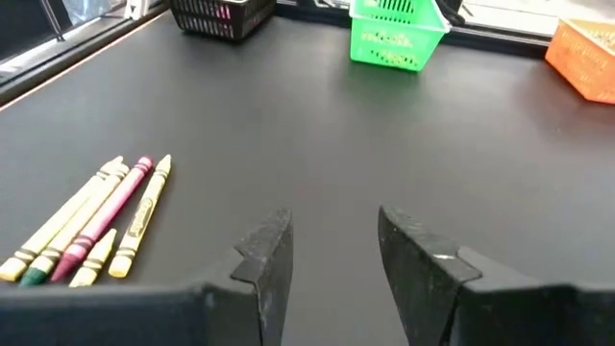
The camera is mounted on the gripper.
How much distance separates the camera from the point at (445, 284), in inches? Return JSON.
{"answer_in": 2.4}
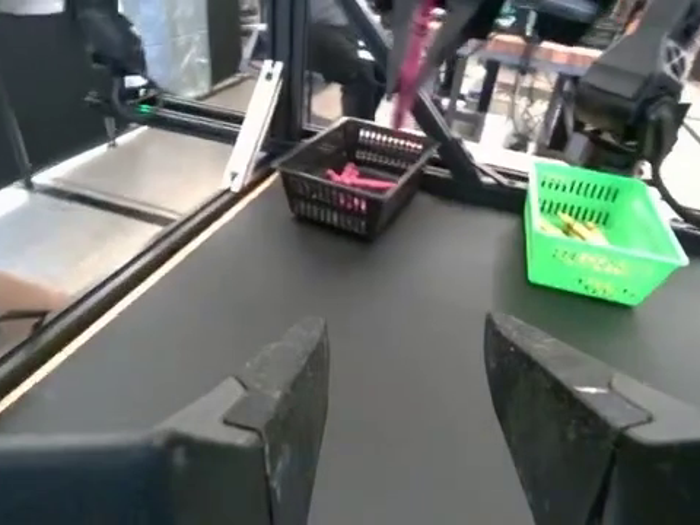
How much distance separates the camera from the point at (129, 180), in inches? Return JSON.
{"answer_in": 83.3}
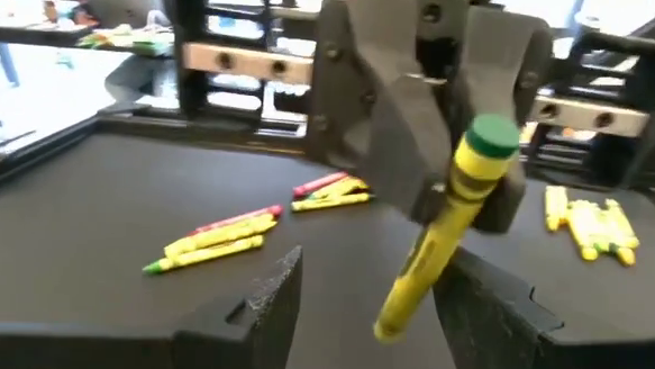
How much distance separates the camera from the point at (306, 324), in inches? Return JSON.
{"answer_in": 9.2}
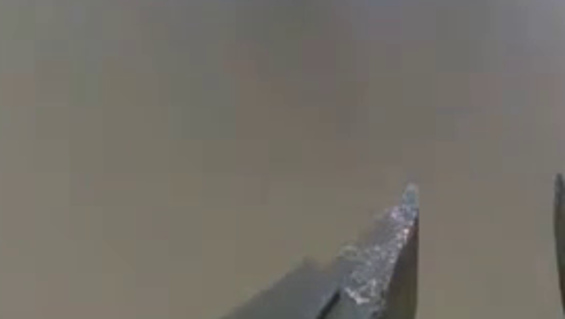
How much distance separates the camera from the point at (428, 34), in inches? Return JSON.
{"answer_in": 11.4}
